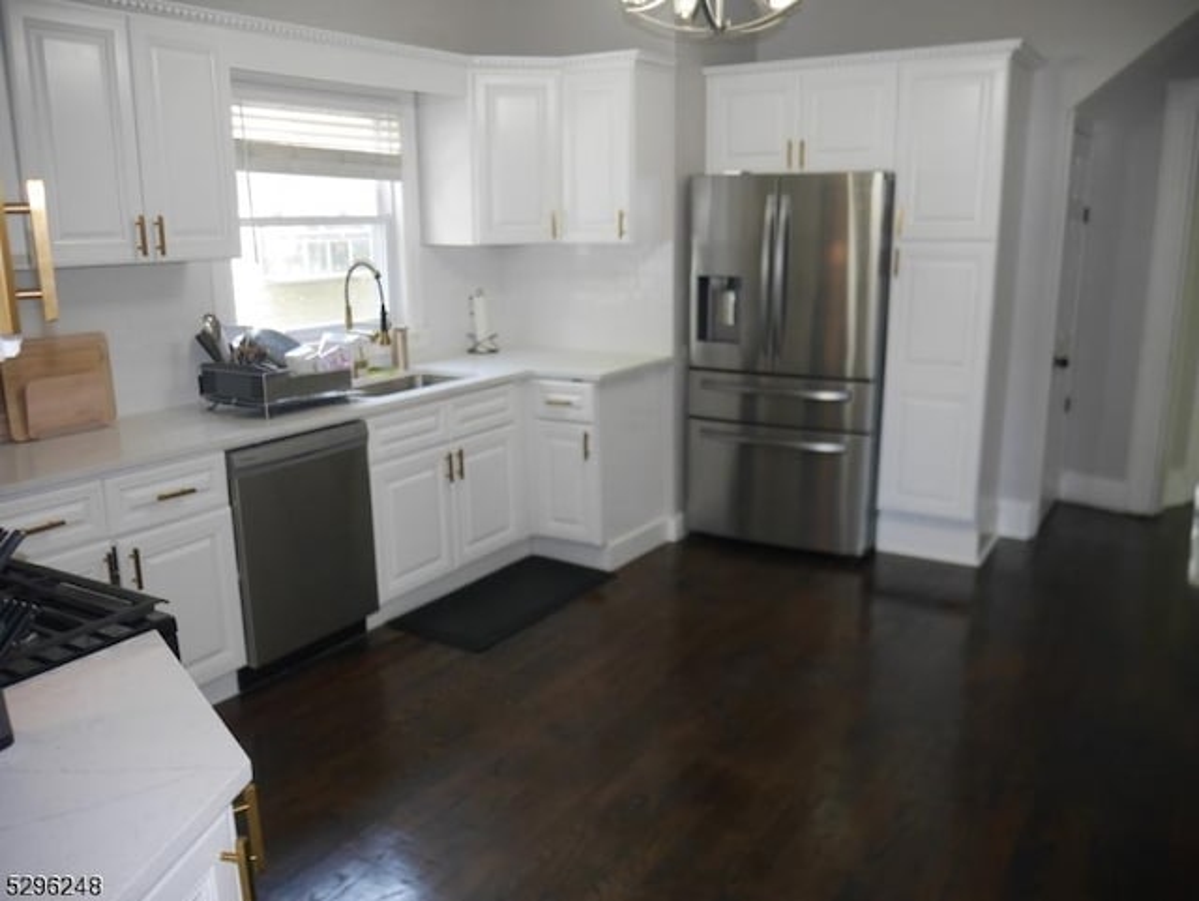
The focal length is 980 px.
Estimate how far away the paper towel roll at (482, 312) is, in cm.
491.8
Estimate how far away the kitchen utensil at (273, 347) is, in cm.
368.0
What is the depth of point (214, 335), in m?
3.670
